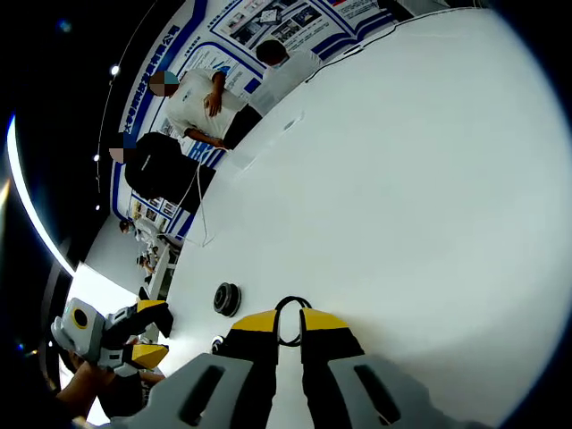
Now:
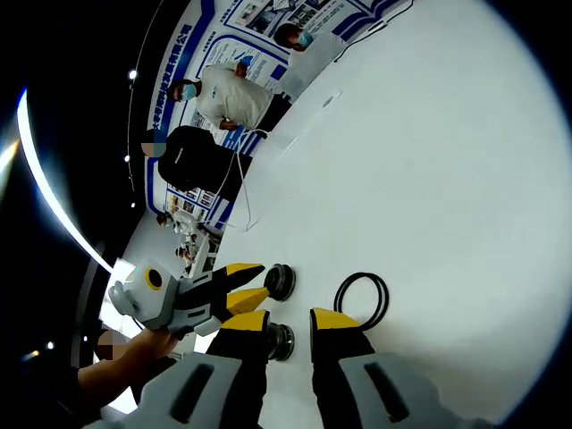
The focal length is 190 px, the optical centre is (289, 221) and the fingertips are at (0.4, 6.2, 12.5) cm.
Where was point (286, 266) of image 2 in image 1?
[233, 285]
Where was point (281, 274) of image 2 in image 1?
[228, 292]
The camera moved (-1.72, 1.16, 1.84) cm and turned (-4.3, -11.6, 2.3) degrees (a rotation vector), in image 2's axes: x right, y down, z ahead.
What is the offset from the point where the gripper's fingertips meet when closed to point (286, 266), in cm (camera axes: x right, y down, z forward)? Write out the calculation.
Same point in image 1: (233, 285)
Lens distortion: too large to triangulate
Depth ≈ 20.9 cm
Right of the camera ≈ -0.4 cm
Down from the camera ≈ 5.1 cm
Offset = (right, down, depth) - fingertips = (-0.4, 5.1, 20.9) - (0.4, 6.2, 12.5) = (-0.8, -1.1, 8.4) cm
Between the fingers? no
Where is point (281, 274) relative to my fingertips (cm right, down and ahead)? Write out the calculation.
Same point in image 1: (228, 292)
Lens distortion: small
Without the rotation = (228, 292) rotated by (4.3, 11.6, -2.3) degrees = (272, 275)
Parallax in x = 272 - 281 = -9 px, too small to triangulate
Depth ≈ 19.9 cm
Right of the camera ≈ -0.9 cm
Down from the camera ≈ 5.7 cm
Offset = (right, down, depth) - fingertips = (-0.9, 5.7, 19.9) - (0.4, 6.2, 12.5) = (-1.3, -0.5, 7.4) cm
Between the fingers? no
